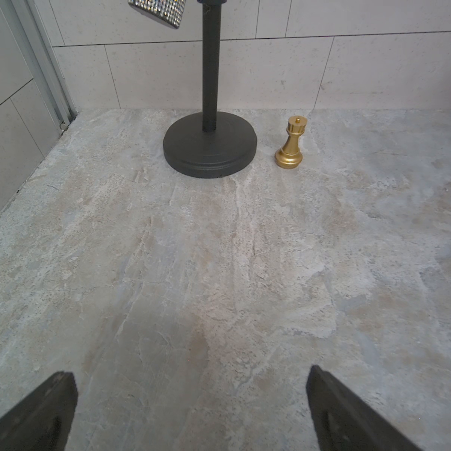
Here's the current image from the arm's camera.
How far am I from the black stand at (210, 147), measured at the fingertips? I need it in centimeters.
23.0

